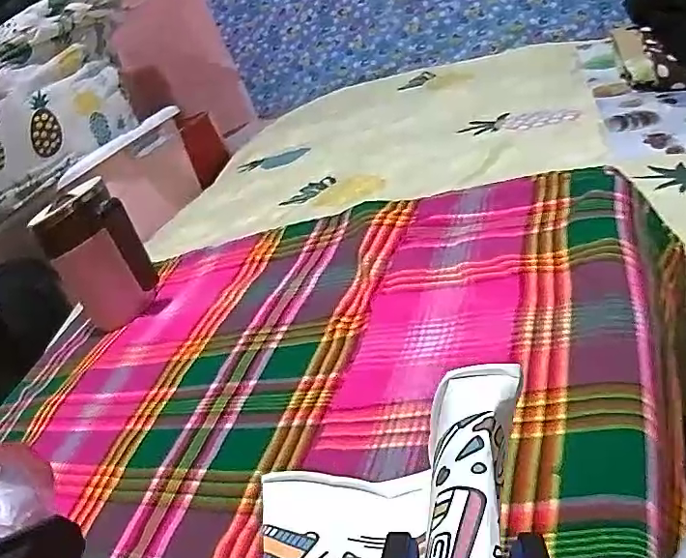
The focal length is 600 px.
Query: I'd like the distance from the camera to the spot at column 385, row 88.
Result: Approx. 139.1 cm.
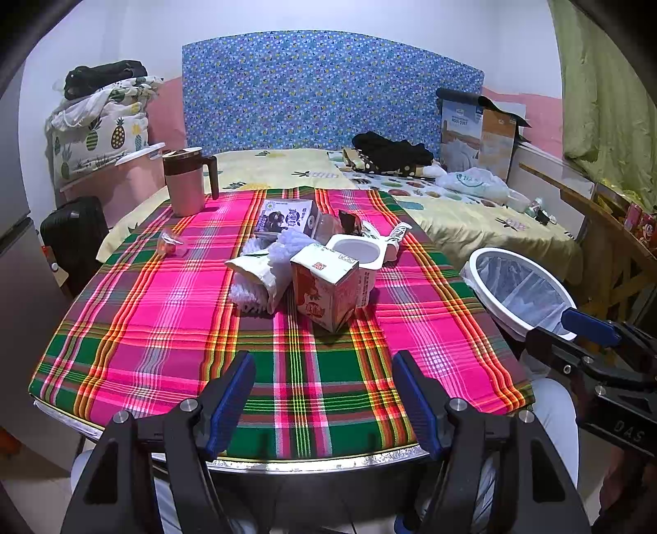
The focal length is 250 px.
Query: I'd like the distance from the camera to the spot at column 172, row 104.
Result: Approx. 102.3 cm.
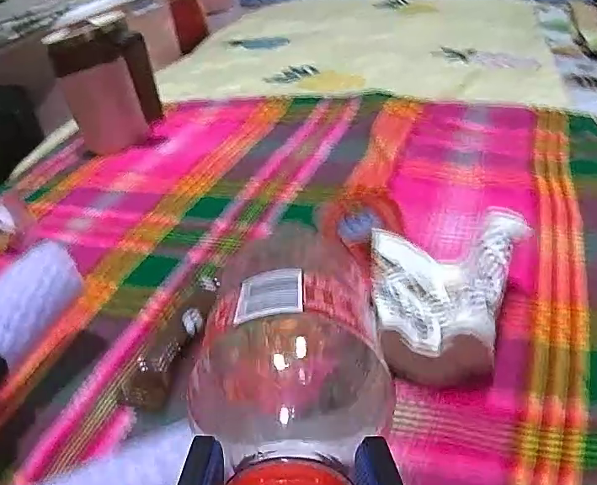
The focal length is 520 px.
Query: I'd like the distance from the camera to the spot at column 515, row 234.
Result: Approx. 22.3 cm.
